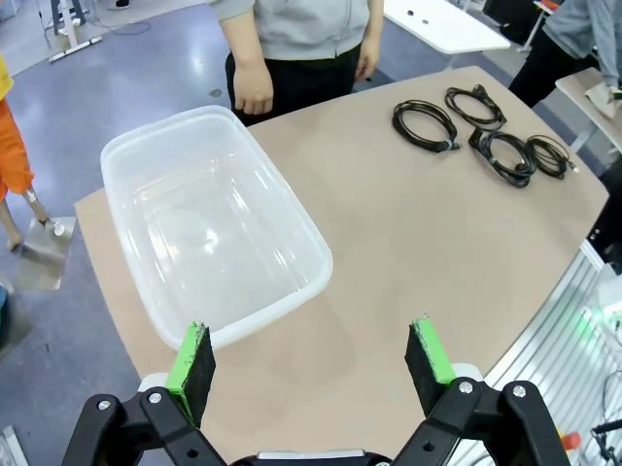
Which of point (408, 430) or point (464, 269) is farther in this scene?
point (464, 269)

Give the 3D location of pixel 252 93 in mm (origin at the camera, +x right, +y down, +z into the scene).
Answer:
(-109, -281, 629)

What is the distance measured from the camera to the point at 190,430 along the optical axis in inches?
3.08

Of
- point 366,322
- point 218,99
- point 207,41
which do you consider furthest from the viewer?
point 207,41

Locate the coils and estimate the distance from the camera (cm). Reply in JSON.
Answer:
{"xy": [425, 124], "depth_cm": 74.1}

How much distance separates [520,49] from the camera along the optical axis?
309.2 centimetres

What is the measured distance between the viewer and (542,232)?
2.081ft

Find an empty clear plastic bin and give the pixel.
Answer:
[321, 262]

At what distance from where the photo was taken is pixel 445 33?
110.1 cm

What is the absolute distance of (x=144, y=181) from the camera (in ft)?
1.712

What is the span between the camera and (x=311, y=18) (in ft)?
2.057

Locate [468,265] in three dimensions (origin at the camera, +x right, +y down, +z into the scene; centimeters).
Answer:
(27.4, 4.3, 56.1)

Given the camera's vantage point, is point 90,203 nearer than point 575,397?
Yes

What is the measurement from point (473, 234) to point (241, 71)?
53.0 centimetres

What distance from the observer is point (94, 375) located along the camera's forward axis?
1.132m

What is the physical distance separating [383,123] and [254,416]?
1.997 ft

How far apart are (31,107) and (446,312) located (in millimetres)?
2756

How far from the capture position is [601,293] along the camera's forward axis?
731 mm

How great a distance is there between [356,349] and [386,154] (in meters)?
0.386
